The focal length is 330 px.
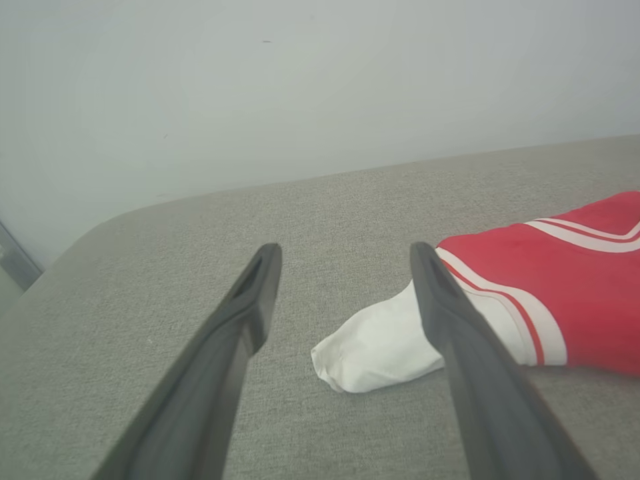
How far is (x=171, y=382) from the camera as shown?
67 millimetres

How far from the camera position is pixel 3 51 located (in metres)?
0.50

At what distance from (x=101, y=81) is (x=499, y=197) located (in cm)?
60.4

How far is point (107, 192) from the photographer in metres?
0.64

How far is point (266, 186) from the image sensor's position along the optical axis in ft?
1.48

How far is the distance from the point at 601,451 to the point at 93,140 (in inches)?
29.16

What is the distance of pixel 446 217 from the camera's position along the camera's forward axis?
0.30 m

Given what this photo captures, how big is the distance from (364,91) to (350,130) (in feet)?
0.23

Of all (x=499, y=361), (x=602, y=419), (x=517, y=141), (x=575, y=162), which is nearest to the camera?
(x=499, y=361)

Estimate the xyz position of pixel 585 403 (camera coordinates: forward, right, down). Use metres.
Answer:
(0.160, 0.144, 0.090)

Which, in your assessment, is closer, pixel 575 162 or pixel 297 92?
pixel 575 162

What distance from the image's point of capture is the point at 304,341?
22.6 cm

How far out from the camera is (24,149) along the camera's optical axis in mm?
595

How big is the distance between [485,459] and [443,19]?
0.58 meters

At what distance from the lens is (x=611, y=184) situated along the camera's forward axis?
298mm

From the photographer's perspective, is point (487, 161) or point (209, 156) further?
point (209, 156)

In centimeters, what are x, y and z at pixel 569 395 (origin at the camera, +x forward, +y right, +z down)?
(16.5, 13.8, 8.7)

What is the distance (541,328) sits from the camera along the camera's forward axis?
0.535ft

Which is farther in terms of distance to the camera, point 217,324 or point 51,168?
point 51,168

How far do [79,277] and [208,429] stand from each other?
0.36m

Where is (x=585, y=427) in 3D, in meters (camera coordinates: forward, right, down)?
(0.153, 0.137, 0.099)

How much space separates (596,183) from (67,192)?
2.732 ft

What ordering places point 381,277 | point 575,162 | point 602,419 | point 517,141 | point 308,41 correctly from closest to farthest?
point 602,419
point 381,277
point 575,162
point 308,41
point 517,141
